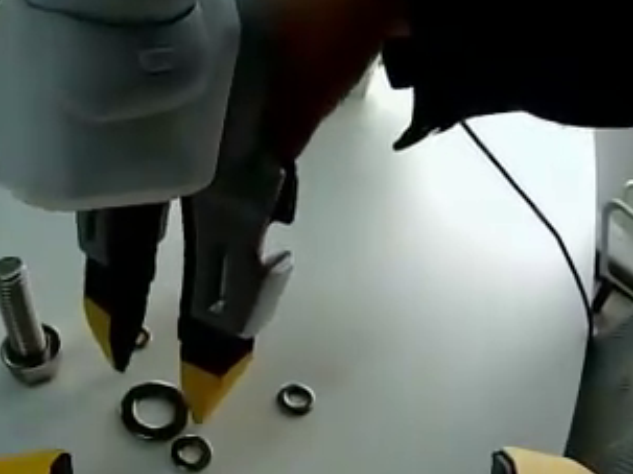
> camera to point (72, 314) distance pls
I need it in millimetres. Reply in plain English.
The camera sees point (72, 314) at a depth of 239 millimeters.
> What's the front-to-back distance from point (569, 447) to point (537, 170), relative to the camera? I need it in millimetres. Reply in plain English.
How much farther point (537, 170) is than point (569, 447) from the camera: 494 millimeters.
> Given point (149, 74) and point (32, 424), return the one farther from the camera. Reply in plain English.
In terms of distance to the camera, between point (149, 74) and point (32, 424) the larger belongs to point (32, 424).
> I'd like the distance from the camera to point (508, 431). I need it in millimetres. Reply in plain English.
The photo places point (508, 431) at a depth of 227 millimeters.
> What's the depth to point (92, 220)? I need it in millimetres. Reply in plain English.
Along the camera's viewing axis, point (92, 220) is 165 millimeters out.
